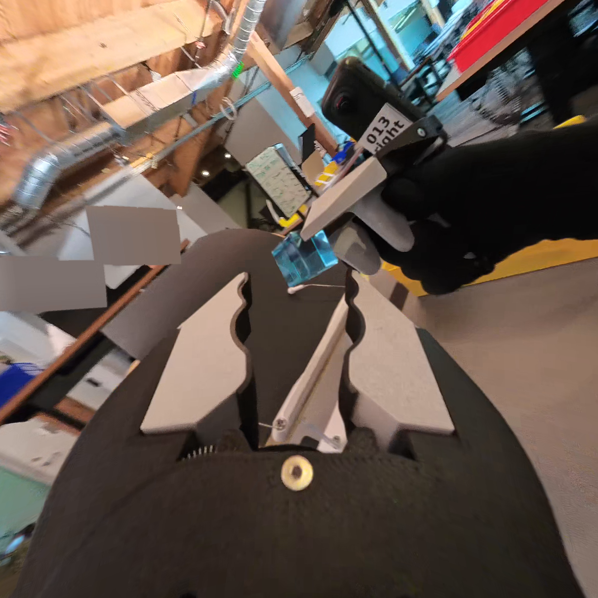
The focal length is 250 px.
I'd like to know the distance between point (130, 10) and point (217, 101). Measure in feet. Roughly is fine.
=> roughly 6 feet
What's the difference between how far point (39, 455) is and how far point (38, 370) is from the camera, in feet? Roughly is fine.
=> roughly 5 feet
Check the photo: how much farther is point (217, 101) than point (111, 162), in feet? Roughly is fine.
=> roughly 4 feet
